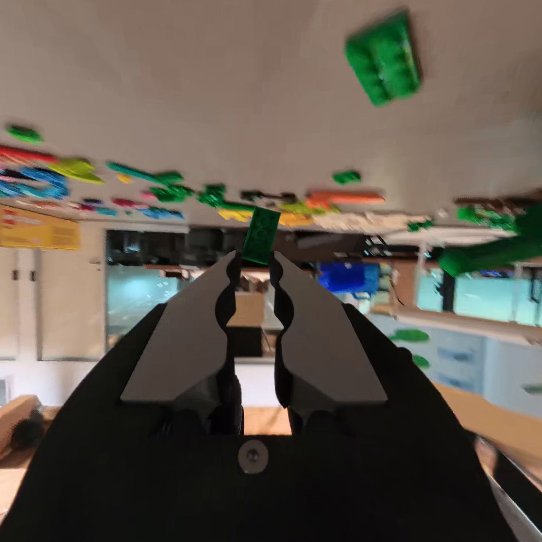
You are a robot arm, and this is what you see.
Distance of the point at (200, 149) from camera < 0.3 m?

yep

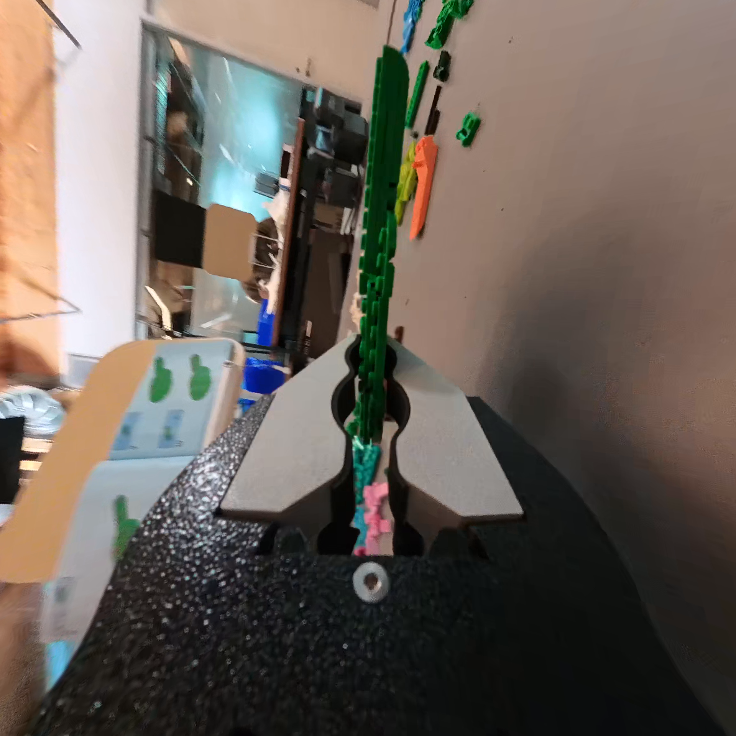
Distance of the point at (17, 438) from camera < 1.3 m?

yep

